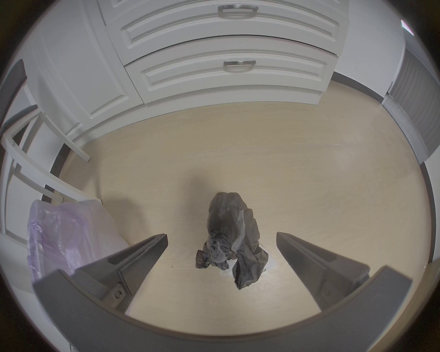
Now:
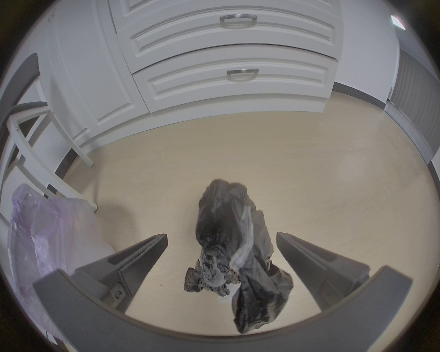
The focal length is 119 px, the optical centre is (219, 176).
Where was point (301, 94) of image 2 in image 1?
[297, 87]
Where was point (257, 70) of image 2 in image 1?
[254, 62]
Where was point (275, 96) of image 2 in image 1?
[271, 87]
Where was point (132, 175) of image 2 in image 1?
[133, 169]
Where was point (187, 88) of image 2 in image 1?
[182, 78]
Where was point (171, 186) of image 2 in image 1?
[172, 179]
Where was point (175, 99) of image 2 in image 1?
[170, 89]
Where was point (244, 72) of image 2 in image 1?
[241, 63]
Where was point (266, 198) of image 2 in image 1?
[257, 189]
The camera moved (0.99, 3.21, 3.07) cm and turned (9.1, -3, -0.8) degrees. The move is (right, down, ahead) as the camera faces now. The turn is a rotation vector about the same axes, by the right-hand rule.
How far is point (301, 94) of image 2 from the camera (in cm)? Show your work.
Match in image 1: (297, 87)
Lens distortion: too large to triangulate
Depth by eye ~ 36.8 cm
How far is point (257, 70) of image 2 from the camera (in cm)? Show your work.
Match in image 1: (254, 62)
Lens distortion: too large to triangulate
Depth by eye ~ 31.5 cm
